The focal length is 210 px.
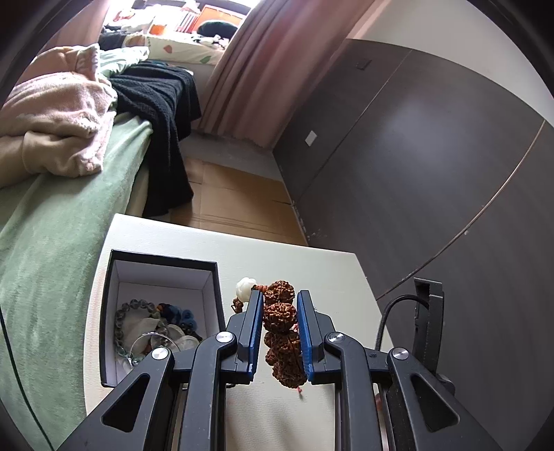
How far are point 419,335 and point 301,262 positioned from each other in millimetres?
222

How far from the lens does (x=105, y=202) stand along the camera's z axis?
0.234 meters

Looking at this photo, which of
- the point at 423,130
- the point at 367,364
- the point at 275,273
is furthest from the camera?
the point at 423,130

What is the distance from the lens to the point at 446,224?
0.524m

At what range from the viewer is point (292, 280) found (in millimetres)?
308

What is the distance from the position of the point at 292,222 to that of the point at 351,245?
420 mm

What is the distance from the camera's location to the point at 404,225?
0.667 meters

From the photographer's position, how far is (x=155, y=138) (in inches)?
18.59

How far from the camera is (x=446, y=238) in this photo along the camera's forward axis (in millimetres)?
520

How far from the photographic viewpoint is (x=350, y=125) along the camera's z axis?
37.16 inches

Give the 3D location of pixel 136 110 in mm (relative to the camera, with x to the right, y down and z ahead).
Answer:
(-361, -333, 376)

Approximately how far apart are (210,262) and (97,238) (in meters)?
0.173

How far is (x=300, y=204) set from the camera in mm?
1237

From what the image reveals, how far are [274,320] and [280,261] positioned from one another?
20.7 centimetres

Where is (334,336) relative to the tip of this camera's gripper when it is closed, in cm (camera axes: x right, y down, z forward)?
(2.3, 0.5, -5.1)

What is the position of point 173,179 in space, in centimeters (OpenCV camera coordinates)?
(-37.9, -22.2, 67.7)

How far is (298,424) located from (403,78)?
1210 mm

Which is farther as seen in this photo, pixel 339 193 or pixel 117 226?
pixel 339 193

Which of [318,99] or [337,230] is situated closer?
[337,230]

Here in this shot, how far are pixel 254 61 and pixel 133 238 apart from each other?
1.378 m

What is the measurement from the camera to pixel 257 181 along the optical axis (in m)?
1.295

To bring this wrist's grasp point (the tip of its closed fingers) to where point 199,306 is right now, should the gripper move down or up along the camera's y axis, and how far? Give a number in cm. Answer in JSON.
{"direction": "down", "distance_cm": 3.6}

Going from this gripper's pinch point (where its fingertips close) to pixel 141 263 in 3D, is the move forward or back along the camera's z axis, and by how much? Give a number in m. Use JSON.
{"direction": "forward", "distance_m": 0.034}

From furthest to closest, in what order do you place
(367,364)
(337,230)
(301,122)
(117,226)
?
1. (301,122)
2. (337,230)
3. (117,226)
4. (367,364)

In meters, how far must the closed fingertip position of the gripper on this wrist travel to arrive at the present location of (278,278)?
0.170

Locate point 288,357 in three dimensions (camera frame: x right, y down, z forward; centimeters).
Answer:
(0.5, 6.7, 11.0)

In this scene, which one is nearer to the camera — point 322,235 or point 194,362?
point 194,362
